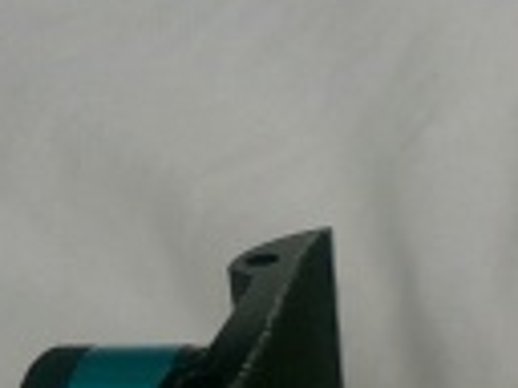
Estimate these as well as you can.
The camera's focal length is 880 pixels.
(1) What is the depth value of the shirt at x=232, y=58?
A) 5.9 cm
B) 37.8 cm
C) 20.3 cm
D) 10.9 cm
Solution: C
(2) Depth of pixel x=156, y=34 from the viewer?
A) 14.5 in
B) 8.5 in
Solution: B
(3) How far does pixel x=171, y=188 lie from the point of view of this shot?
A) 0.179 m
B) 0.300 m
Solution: A
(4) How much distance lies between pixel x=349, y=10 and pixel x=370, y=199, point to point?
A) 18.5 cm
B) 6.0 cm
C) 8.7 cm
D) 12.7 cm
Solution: B
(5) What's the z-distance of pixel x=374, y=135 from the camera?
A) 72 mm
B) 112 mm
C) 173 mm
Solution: C
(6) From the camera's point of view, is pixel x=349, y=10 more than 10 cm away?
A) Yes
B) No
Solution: A
